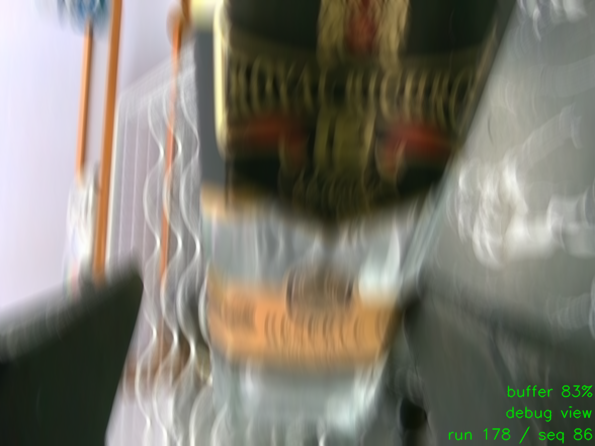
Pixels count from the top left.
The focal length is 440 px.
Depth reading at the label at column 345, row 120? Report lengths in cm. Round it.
9 cm.

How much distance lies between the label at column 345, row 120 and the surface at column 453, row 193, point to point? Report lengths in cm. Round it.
23 cm.

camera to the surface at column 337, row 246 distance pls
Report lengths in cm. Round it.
11 cm.

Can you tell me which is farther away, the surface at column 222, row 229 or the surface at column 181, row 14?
The surface at column 181, row 14.

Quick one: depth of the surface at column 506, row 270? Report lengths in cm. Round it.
27 cm.

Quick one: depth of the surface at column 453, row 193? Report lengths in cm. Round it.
30 cm.

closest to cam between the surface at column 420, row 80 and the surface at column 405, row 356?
The surface at column 420, row 80.

